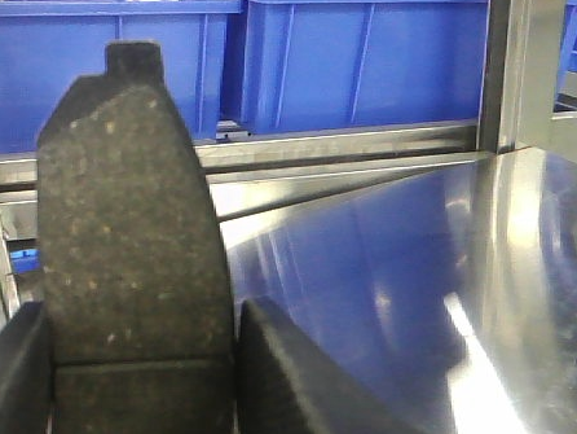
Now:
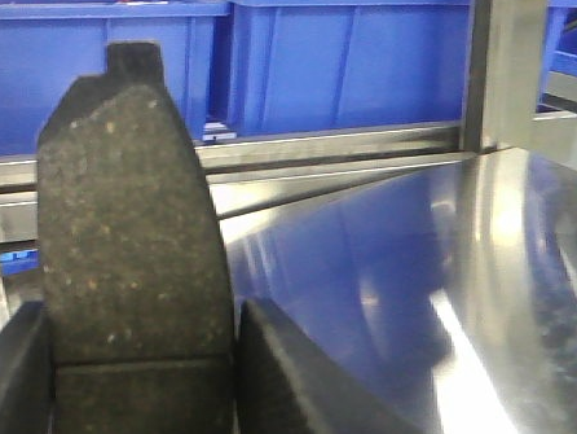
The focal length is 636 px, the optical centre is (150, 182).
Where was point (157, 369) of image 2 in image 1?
moved
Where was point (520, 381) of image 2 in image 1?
[537, 385]
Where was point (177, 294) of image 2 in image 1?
moved
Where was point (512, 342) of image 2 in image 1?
[529, 345]
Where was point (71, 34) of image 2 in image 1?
[83, 31]
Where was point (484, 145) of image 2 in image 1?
[501, 145]
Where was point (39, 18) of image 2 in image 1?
[51, 15]
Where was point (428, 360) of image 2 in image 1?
[442, 364]
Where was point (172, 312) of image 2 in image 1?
moved
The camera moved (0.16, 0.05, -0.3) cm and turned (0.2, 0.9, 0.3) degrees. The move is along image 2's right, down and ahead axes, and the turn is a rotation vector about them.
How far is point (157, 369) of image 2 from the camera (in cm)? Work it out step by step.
Same point in image 1: it moved, so can't triangulate
Depth by eye ≈ 11.3 cm
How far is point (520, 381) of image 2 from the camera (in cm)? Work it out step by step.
Same point in image 1: (537, 385)
Lens distortion: small
With the camera's turn undone = (537, 385) rotated by (-0.2, -0.9, -0.3) degrees = (525, 384)
Disparity in x = 525 − 520 = 5 px, too small to triangulate
Depth by eye ≈ 40.6 cm
